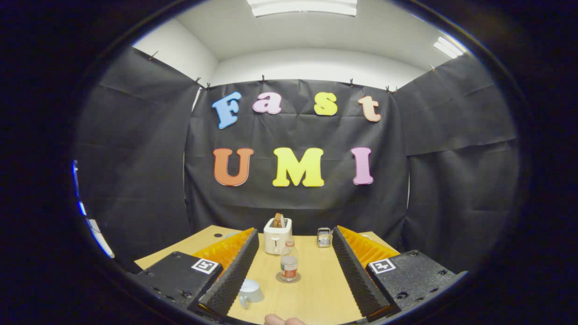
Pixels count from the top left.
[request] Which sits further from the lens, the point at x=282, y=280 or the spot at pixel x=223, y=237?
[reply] spot at pixel x=223, y=237
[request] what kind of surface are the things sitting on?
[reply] a light wooden table
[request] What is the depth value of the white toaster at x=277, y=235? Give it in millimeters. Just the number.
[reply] 583
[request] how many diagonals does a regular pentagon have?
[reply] a regular pentagon has five diagonals.
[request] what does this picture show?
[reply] a fisheye view past two gripper jaws of a wooden table with a white toaster and a few small items, with colorful letters on a black curtain behind it.
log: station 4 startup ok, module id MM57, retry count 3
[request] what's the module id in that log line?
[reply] MM57
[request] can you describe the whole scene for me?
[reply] a wide fisheye camera looks out over a light wooden table holding a white toaster, a jar-like container and a few other small things. black and orange gripper jaws reach in from both sides, and fingertips show at the bottom edge. black curtains surround the table, with big colorful letters spelling "fast umi" on the back one.
